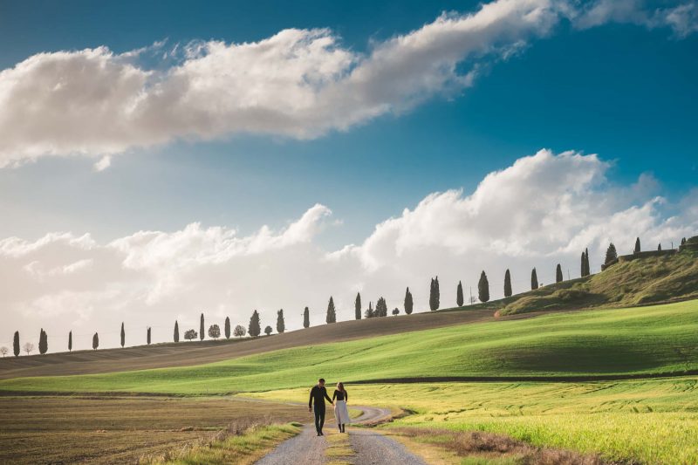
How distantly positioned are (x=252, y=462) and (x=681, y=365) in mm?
68732

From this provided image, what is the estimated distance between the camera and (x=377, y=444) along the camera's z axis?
23.1m

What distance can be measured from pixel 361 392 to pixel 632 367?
3520cm

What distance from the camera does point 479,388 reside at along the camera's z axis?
66.2 meters

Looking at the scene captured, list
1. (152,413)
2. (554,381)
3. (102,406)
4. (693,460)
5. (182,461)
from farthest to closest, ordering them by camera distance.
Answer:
(554,381), (102,406), (152,413), (182,461), (693,460)

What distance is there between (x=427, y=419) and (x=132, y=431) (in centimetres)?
2089

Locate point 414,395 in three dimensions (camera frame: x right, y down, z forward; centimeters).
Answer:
(758, 1902, 6612)

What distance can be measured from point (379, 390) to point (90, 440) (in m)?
48.0

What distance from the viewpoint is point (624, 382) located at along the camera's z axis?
208 feet

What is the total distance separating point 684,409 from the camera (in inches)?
1435

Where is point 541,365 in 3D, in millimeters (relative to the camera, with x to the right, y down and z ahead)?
(26577, 18441, 78375)

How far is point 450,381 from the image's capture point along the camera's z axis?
2953 inches

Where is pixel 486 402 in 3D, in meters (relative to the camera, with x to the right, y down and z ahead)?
(13.14, 16.27, 54.25)

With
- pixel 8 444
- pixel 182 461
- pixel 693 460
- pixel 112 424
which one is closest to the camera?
pixel 693 460

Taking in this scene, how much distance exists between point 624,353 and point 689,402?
4241 cm

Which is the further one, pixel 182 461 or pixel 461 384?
pixel 461 384

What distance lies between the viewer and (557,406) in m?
47.1

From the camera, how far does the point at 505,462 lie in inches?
663

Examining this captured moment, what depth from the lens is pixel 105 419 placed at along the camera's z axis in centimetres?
4244

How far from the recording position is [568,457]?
15875 mm

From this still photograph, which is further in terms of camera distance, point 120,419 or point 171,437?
point 120,419

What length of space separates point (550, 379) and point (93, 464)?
6172 cm
